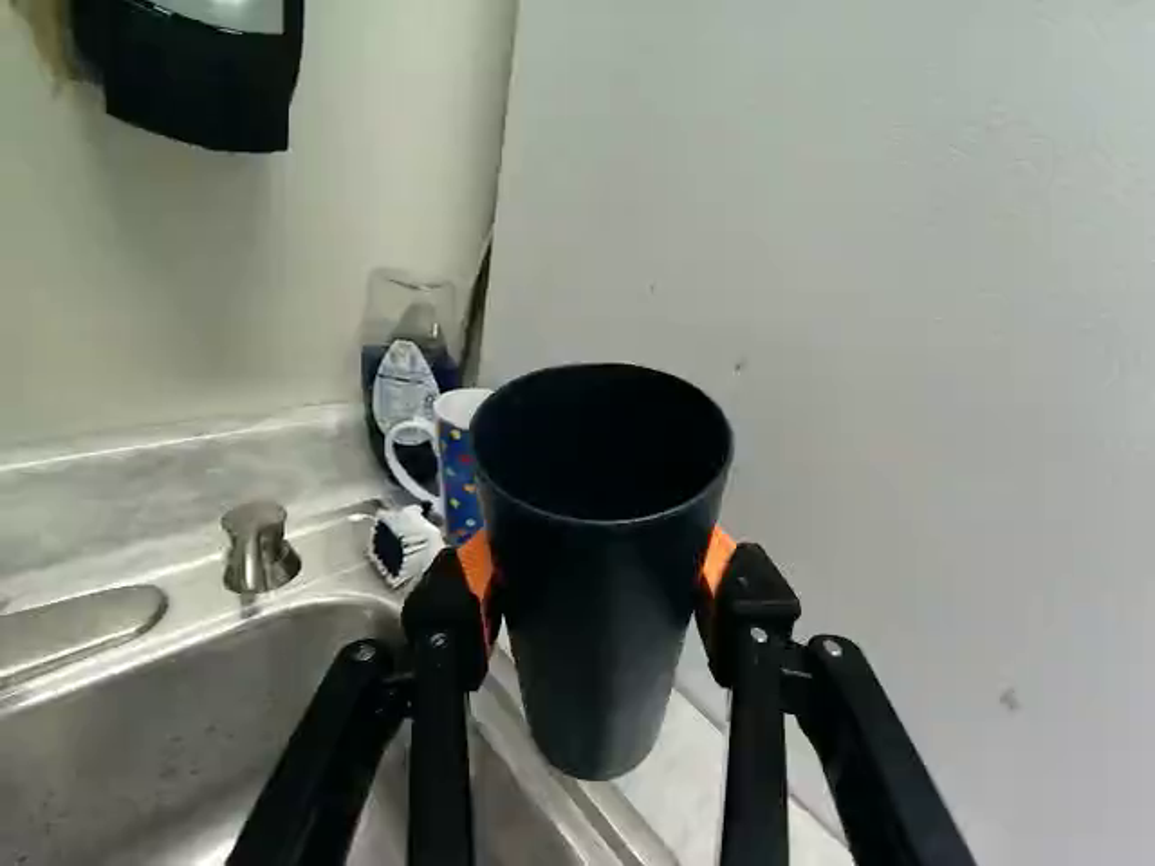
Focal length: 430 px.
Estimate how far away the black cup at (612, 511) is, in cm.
16.5
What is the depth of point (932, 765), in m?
0.24
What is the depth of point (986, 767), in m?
0.22
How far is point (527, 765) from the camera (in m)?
0.28
